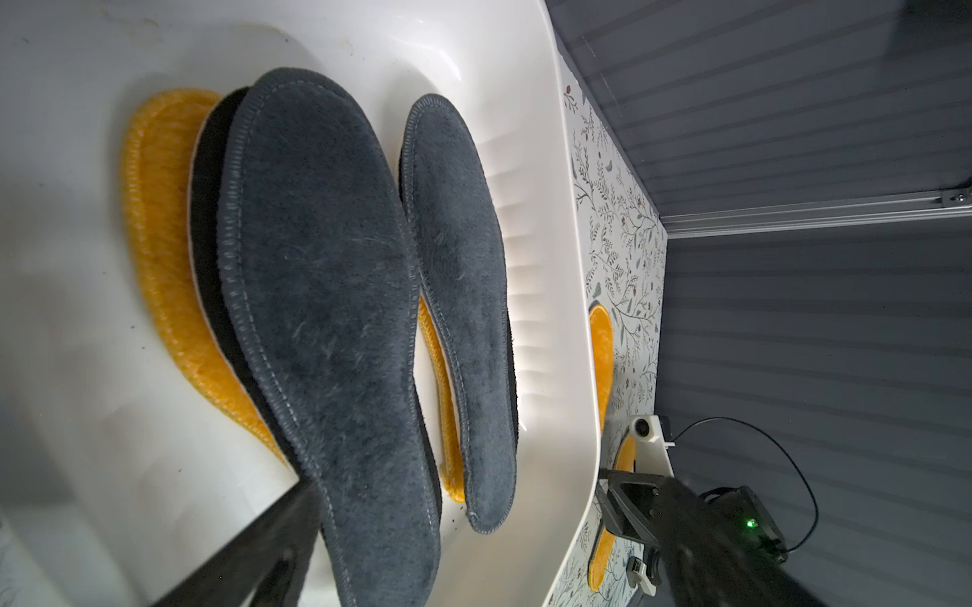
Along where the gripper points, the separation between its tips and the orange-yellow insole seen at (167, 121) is 7.1 cm.
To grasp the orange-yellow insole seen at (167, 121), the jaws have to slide left.
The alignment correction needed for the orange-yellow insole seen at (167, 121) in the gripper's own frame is 11.2 cm to the left and 8.8 cm up.
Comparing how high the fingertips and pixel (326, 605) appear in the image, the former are higher.
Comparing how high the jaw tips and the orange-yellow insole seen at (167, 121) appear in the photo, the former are lower.
